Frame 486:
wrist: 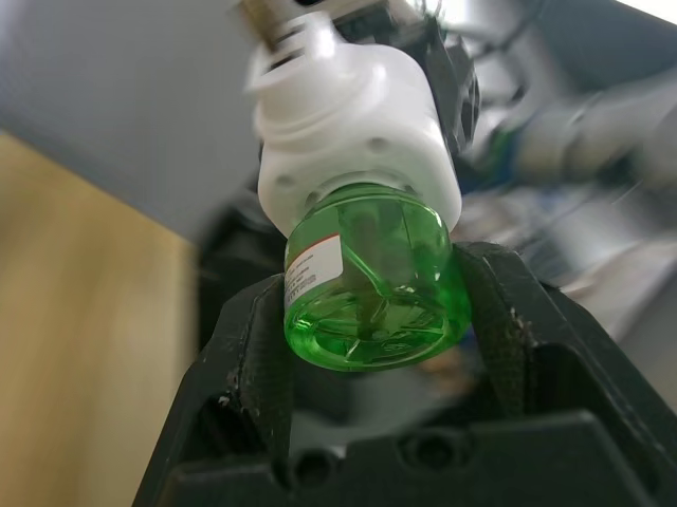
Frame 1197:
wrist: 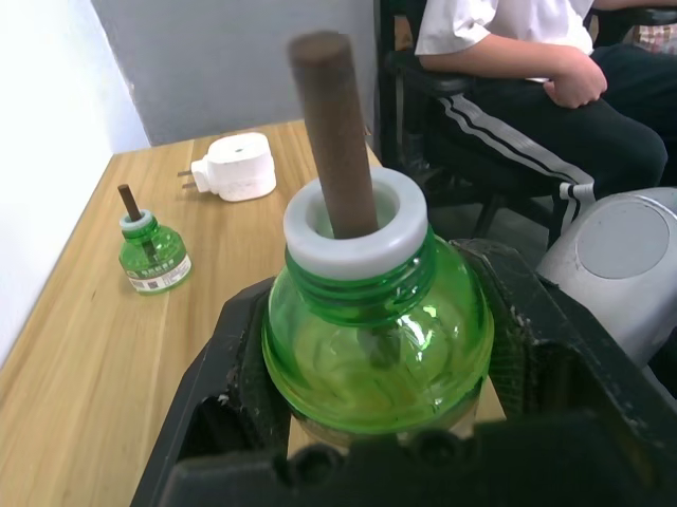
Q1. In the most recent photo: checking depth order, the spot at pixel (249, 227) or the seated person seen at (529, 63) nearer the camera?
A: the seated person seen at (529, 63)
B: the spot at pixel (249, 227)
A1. B

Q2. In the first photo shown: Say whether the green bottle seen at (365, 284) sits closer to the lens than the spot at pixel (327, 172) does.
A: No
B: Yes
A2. B

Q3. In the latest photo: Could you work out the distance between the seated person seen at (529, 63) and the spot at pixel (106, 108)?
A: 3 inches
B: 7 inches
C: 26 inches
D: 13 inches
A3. C

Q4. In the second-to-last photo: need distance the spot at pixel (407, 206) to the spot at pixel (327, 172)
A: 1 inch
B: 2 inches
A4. A

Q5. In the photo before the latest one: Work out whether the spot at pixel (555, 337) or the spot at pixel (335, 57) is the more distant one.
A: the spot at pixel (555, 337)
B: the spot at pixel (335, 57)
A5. B

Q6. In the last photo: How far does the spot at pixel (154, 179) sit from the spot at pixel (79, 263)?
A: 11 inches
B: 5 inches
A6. B

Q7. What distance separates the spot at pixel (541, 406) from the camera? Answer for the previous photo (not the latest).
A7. 3 inches

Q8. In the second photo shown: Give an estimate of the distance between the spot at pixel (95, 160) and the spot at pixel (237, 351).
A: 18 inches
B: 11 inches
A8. A

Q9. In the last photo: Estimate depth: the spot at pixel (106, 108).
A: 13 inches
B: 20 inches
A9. B

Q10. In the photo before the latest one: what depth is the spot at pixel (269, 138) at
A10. 4 inches

